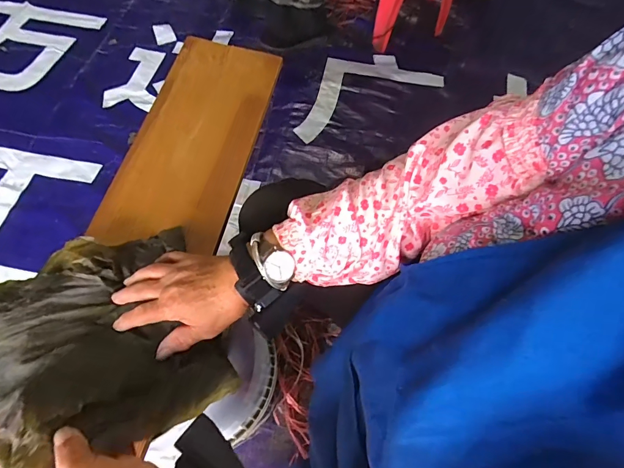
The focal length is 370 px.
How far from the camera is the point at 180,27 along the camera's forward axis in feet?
4.342

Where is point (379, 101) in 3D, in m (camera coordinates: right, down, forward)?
(0.223, -0.435, 1.216)

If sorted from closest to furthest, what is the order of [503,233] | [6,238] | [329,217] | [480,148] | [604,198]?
[604,198] < [503,233] < [480,148] < [329,217] < [6,238]

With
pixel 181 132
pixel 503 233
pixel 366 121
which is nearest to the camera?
pixel 503 233

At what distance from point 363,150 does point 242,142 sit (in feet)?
2.044

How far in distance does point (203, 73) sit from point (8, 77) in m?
0.991

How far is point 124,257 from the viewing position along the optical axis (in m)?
0.433

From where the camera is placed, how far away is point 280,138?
3.659 feet

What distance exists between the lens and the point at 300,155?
108.1cm

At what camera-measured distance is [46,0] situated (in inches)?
55.39

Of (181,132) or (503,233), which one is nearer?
(503,233)

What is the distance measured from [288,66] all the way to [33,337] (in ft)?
3.554

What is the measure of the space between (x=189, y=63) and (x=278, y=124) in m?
0.554

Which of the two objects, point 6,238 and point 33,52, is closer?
point 6,238

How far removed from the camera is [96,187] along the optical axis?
102.1 centimetres

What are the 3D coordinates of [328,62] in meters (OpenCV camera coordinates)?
(0.057, -0.590, 1.274)

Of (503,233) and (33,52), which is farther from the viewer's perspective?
(33,52)

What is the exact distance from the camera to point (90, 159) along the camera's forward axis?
1.038 metres

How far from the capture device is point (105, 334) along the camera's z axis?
0.387m

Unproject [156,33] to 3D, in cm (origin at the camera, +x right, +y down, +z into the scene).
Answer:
(-54.3, -70.0, 129.3)

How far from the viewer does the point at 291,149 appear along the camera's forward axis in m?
1.089

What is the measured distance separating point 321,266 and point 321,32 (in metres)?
1.222

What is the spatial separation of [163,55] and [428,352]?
136.5 cm
